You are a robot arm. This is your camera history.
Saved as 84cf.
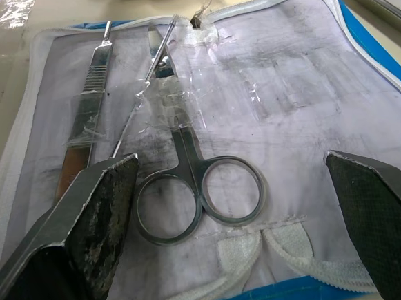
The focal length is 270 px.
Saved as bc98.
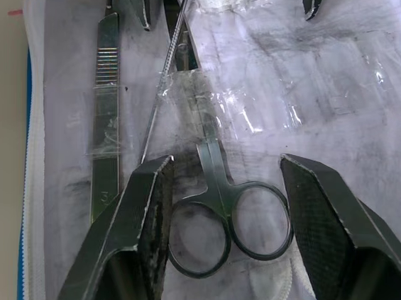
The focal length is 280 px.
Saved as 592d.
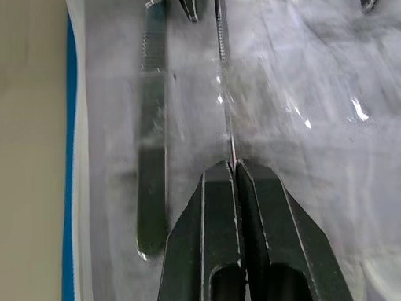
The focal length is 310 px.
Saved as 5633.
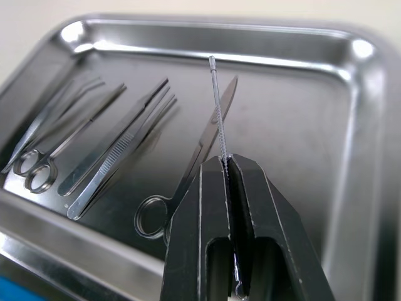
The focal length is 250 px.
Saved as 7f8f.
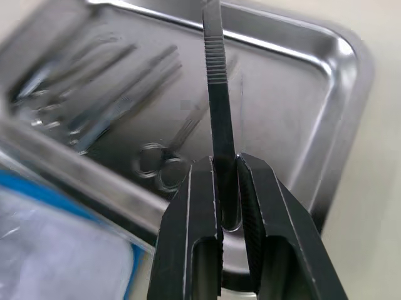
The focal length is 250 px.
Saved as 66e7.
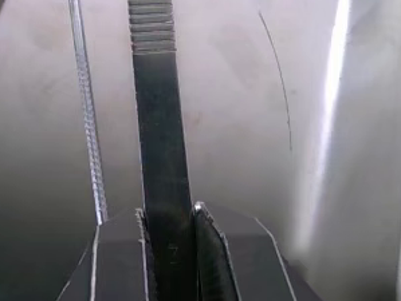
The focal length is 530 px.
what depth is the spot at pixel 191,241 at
9.4 cm
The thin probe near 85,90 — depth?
12.3 cm
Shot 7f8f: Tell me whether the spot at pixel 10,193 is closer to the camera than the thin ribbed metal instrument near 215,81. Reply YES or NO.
NO
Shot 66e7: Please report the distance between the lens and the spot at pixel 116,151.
11.6 cm
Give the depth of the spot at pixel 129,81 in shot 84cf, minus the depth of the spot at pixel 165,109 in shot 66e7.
2.4 cm
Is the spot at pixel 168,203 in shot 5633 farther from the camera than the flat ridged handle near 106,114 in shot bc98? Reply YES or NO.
YES
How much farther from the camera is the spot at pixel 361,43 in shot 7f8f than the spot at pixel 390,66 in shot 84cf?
6.9 cm
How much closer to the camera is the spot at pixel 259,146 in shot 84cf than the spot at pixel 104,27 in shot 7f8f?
15.5 cm
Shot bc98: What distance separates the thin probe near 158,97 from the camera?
11.1 cm
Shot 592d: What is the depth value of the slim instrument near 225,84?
11.4 cm
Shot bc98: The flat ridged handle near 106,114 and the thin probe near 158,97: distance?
2.2 cm
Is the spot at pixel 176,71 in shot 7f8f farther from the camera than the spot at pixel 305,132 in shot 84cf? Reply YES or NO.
YES
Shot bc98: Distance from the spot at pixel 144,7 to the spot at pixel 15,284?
11.4 cm
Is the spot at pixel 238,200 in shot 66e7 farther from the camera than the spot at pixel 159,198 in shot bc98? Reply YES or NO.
YES
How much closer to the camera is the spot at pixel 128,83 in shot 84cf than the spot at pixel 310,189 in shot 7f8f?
4.1 cm
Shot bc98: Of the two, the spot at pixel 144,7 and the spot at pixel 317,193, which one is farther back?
the spot at pixel 144,7
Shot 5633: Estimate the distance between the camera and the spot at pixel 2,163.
19.7 cm
